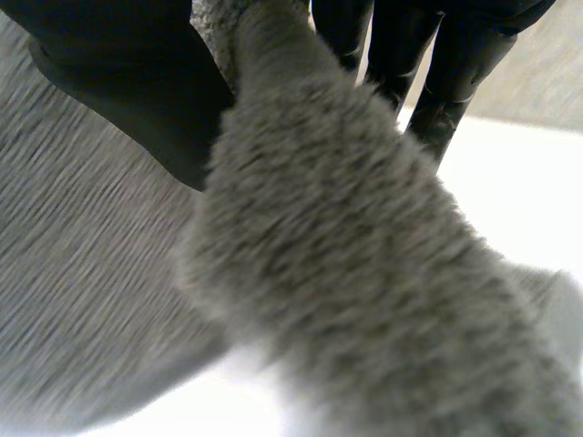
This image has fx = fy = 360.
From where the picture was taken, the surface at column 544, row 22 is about 19.2 inches away.
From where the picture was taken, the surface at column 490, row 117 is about 22.3 inches away.
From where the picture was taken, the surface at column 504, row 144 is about 19.1 inches away.
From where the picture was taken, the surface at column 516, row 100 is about 21.2 inches away.
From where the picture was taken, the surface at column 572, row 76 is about 19.3 inches away.
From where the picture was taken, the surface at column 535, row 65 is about 20.0 inches away.
